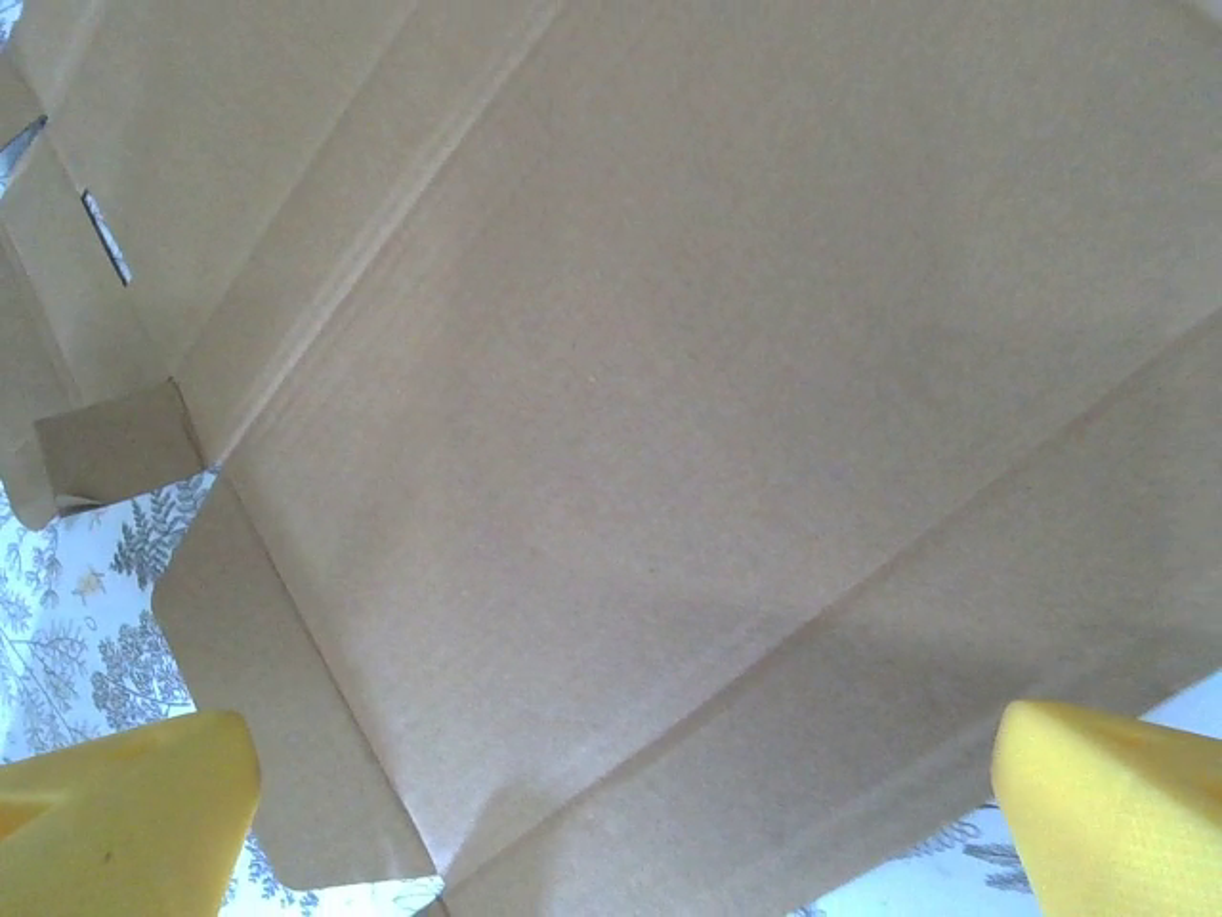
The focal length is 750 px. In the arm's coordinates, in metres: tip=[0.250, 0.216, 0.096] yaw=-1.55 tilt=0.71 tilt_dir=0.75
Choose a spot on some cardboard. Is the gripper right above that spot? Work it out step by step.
Cardboard: at (701, 392)
Spot straight below the gripper: (811, 637)
Offset right in the picture ≈ -0.024 m
Offset up in the picture ≈ 0.057 m
Picture right, in the arm's axes = (cos(yaw), sin(yaw)) = (cos(-1.55), sin(-1.55)) = (0.021, -1.000)
Picture up, in the arm's axes = (-sin(yaw), cos(yaw)) = (1.000, 0.021)
Move = offset right × picture right + offset up × picture up = -0.024 × (0.021, -1.000) + 0.057 × (1.000, 0.021) = (0.056, 0.025) m
Goal = tip + move = (0.250, 0.216) + (0.056, 0.025) = (0.306, 0.241) m
Distance to move = √(0.056² + 0.025²) = 0.061 m
Lined up (within 0.02 m)? 0.061 ≥ 0.02, so no
